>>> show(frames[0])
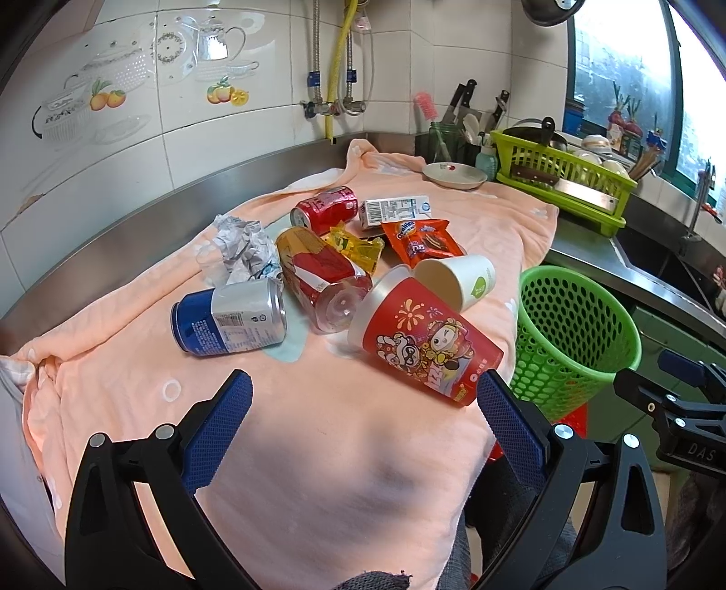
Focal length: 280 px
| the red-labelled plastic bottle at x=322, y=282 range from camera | 10.3 in |
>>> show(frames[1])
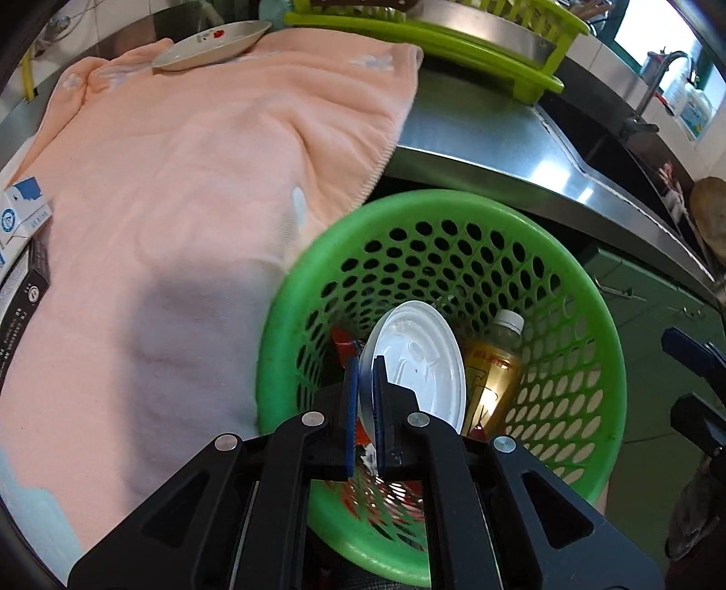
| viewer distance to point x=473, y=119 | 8.6 in |
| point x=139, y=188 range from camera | 4.7 in |
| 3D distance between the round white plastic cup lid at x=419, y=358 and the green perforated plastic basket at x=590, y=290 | 6.6 in |
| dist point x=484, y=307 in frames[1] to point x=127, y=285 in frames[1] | 12.0 in |
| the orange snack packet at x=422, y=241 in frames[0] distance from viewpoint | 14.3 in |
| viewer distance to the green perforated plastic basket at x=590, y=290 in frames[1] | 7.2 in |
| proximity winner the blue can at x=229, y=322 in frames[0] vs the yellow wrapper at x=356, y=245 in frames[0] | the blue can |
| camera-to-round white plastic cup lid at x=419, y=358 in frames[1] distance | 6.1 in |
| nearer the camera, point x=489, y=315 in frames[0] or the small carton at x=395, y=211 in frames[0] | point x=489, y=315 in frames[0] |
